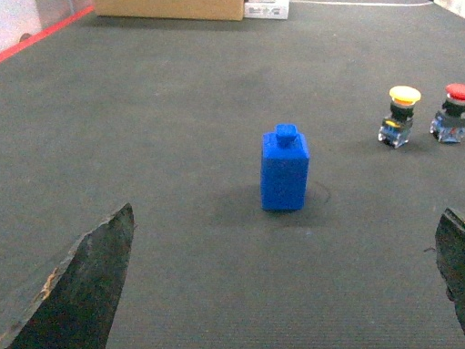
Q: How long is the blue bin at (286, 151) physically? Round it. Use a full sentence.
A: The actual length of the blue bin at (286, 151) is close to 10 centimeters.
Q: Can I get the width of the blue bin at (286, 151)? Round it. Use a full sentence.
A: From the image, the width of the blue bin at (286, 151) is estimated at 5 centimeters.
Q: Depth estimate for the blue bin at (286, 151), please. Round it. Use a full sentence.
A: The depth at the blue bin at (286, 151) is 37 centimeters.
